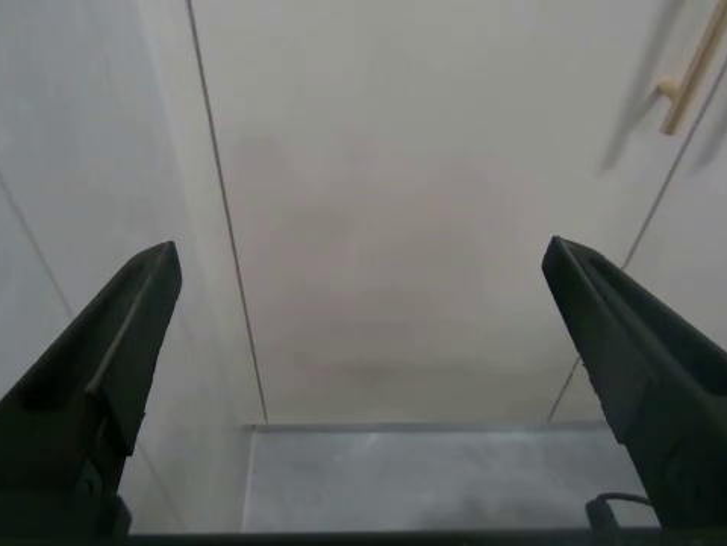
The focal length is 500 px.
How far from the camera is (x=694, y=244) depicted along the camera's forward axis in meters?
0.482

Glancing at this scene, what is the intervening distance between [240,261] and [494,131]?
25.4 centimetres

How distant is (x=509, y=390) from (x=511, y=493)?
0.631 feet

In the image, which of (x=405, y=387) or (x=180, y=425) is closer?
(x=180, y=425)

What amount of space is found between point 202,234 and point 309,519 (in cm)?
43.8

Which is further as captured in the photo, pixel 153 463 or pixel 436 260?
pixel 436 260

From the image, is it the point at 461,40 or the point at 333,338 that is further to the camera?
the point at 333,338

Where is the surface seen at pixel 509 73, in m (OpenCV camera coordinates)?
(0.106, -0.145, 0.365)

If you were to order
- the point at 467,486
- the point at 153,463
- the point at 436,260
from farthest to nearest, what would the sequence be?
the point at 467,486
the point at 436,260
the point at 153,463

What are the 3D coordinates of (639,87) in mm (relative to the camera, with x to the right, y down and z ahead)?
(206, -139, 379)

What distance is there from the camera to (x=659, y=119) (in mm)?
397

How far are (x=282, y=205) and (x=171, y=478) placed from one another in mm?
242

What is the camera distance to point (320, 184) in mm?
414

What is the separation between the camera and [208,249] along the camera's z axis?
0.454 meters

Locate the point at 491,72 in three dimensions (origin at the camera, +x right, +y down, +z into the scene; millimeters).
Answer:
(92, -146, 363)

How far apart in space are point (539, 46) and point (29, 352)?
363 millimetres

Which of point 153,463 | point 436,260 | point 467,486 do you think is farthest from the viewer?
point 467,486

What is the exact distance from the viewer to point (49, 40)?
0.208 m

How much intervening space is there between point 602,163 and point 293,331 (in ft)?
1.106

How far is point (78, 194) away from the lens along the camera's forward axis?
9.17 inches

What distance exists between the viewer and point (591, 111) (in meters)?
0.389

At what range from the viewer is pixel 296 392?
0.615 metres

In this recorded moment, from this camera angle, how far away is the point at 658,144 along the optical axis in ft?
1.354
